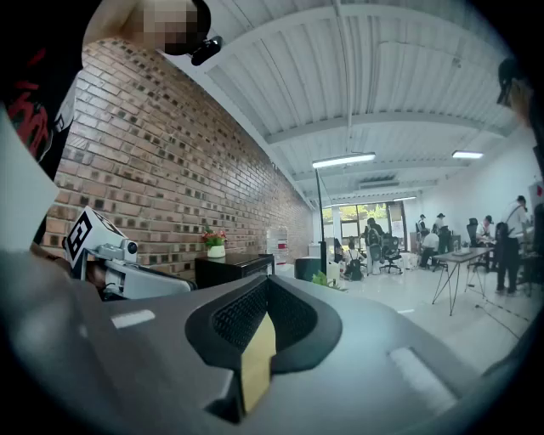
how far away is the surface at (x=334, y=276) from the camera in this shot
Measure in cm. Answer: 79.6 cm
